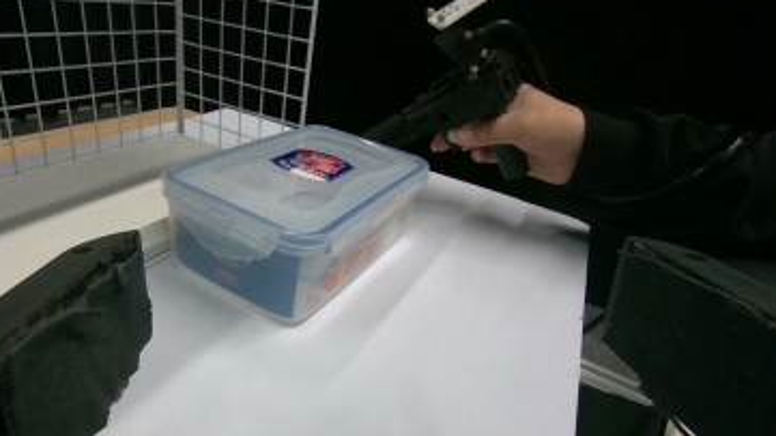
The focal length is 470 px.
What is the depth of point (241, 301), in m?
0.303
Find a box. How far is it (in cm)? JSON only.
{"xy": [297, 220], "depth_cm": 27.1}
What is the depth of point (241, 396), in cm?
23.7
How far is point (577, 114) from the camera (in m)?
0.381
